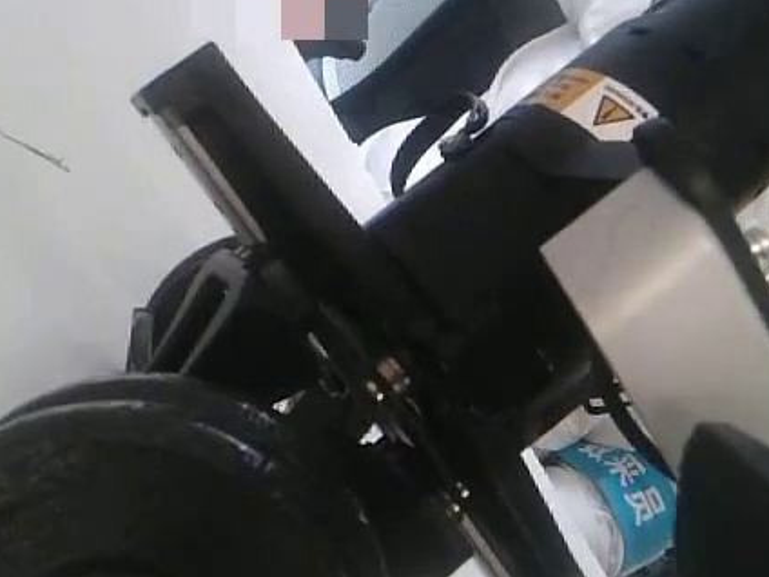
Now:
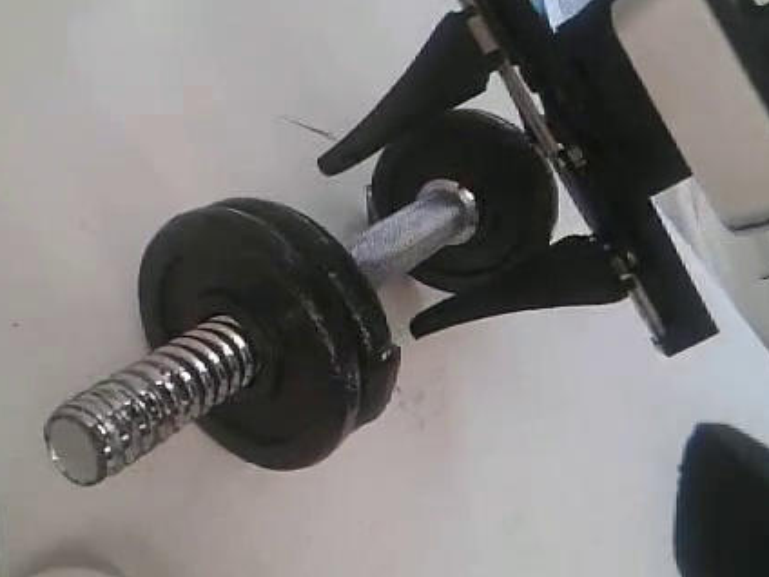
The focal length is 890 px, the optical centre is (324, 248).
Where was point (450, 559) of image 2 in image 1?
out of view
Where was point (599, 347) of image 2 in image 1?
hidden
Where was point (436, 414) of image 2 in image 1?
out of view
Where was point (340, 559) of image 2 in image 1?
out of view
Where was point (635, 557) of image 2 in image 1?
out of view
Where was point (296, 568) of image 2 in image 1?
out of view
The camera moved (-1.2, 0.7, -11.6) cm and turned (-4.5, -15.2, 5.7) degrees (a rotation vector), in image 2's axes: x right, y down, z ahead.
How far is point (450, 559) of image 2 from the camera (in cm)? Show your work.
Match in image 1: out of view, so can't triangulate
Depth: about 36.9 cm
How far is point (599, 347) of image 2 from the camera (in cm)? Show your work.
Match in image 1: hidden, so can't triangulate
Depth: about 53.8 cm
